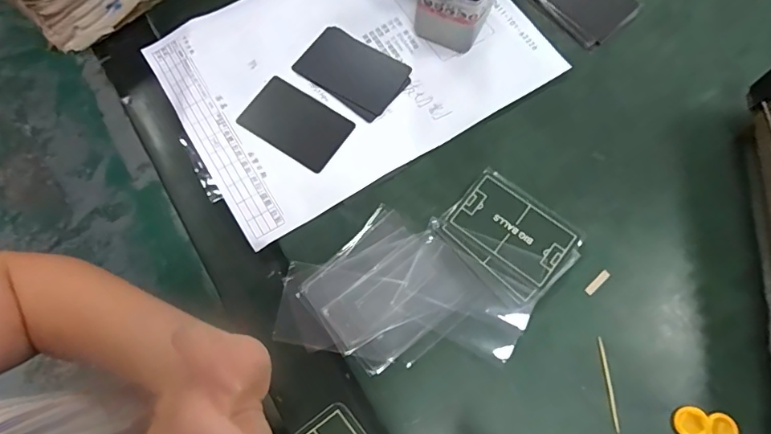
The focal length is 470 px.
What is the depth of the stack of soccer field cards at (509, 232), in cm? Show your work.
Endpoints: (463, 193), (556, 282)
Real size ≈ 9.5 cm
Size in the image = √((556 − 463)² + (282 − 193)²) = 129 px
Depth = focal length × real size / size in the image = 470 × 9.5 / 129 = 34.6 cm
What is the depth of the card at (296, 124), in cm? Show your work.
Endpoints: (253, 98), (337, 150)
Real size ≈ 8.1 cm
Size in the image = √((337 − 253)² + (150 − 98)²) = 99 px
Depth = focal length × real size / size in the image = 470 × 8.1 / 99 = 38.5 cm
